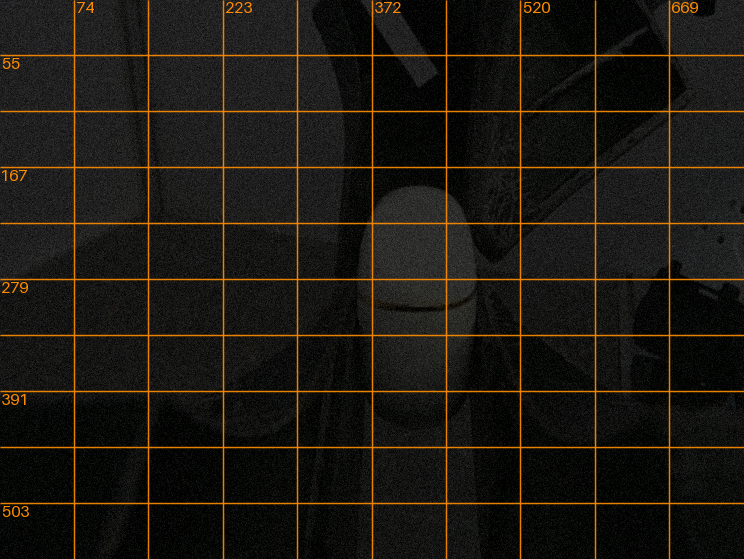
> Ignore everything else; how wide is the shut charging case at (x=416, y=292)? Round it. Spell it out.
Two centimetres
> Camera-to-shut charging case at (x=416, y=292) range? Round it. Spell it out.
Ten centimetres
